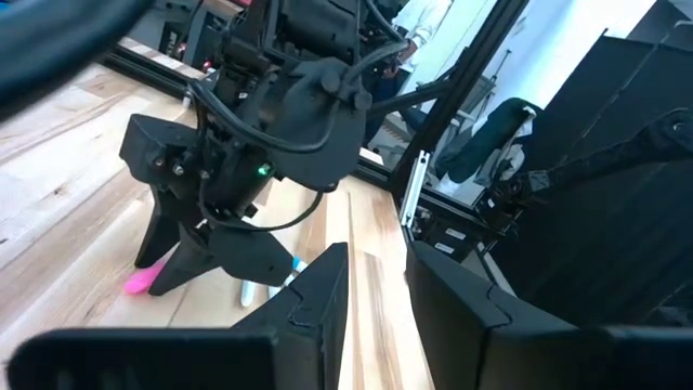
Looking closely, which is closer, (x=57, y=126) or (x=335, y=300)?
(x=335, y=300)

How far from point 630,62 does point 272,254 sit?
2.782 meters

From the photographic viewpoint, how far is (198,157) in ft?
0.778

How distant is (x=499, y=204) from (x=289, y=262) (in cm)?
60.9

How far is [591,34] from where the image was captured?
268.2cm

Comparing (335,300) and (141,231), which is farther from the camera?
(141,231)

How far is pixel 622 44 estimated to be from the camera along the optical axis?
2291 millimetres

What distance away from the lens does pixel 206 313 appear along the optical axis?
30.2cm

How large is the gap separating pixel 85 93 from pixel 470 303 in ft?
1.969

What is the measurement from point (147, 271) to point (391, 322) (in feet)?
0.848

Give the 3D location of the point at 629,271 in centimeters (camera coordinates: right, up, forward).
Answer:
(144.7, -37.6, 178.7)

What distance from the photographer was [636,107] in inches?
79.45

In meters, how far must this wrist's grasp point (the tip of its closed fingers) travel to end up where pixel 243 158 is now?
0.142

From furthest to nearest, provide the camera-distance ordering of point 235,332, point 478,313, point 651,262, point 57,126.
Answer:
point 651,262 → point 57,126 → point 478,313 → point 235,332

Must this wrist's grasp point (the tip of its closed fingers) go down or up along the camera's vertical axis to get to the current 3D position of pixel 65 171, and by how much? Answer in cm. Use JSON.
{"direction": "up", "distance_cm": 4.6}

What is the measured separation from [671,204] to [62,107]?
91.88 inches

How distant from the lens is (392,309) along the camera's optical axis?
42.4 centimetres

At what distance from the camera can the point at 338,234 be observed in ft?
1.647

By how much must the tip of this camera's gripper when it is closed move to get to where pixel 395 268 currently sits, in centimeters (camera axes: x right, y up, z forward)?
(5.7, -8.1, 39.2)

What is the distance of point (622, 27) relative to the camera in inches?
98.60

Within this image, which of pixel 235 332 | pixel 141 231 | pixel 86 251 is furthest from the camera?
pixel 141 231

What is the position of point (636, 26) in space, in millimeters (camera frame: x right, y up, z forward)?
(2034, 1215, 2457)

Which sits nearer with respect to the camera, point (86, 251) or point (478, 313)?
point (478, 313)

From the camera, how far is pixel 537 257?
2365 millimetres

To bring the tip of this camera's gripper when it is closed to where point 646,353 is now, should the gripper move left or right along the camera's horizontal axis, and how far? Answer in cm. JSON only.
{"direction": "right", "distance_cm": 2.1}

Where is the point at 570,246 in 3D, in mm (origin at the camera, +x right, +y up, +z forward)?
(1369, -298, 2152)
